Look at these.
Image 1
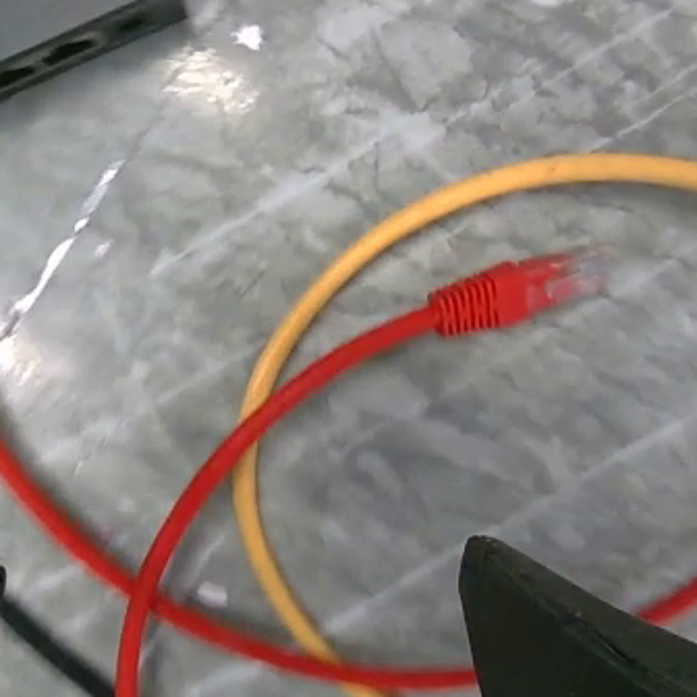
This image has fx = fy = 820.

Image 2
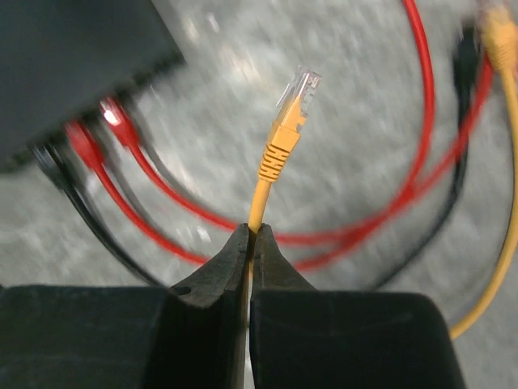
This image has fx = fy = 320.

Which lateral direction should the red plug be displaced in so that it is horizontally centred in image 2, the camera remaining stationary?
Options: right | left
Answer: right
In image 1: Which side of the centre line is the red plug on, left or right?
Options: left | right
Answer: right
